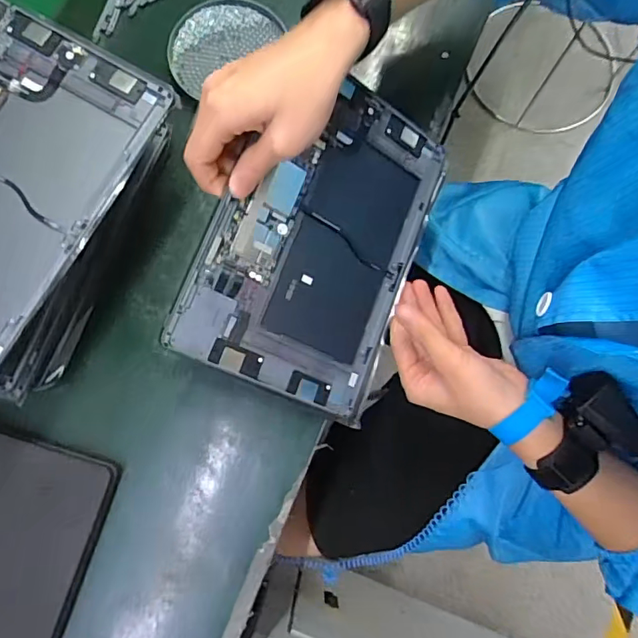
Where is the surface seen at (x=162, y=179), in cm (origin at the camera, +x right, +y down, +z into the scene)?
(-14.4, -12.9, 47.6)

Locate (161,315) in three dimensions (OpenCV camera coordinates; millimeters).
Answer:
(-138, -3, 453)

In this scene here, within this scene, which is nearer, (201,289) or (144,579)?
(201,289)

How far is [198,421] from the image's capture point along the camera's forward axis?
447 millimetres

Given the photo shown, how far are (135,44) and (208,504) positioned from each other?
1.444 feet

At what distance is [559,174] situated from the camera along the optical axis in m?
1.221

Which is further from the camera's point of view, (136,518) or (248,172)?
(136,518)

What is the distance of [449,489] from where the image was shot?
1.830 feet

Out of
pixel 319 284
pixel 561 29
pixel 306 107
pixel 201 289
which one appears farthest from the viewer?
pixel 561 29

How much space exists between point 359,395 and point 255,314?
0.374 ft

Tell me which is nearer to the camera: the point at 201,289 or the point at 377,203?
the point at 201,289

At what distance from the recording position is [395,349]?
450 millimetres

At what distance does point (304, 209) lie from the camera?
40.1cm

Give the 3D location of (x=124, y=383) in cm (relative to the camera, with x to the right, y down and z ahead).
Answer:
(-17.0, 5.6, 45.0)

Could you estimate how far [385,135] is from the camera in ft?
1.427

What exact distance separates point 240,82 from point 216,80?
0.019m

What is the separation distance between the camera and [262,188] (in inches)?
14.99

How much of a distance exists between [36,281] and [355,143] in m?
0.263

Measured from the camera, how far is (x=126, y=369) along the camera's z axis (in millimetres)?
451

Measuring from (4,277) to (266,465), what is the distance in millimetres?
247

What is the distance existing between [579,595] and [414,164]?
0.979 m

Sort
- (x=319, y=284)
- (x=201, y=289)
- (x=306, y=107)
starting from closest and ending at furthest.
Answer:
1. (x=306, y=107)
2. (x=201, y=289)
3. (x=319, y=284)

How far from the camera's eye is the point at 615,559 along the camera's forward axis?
0.400m
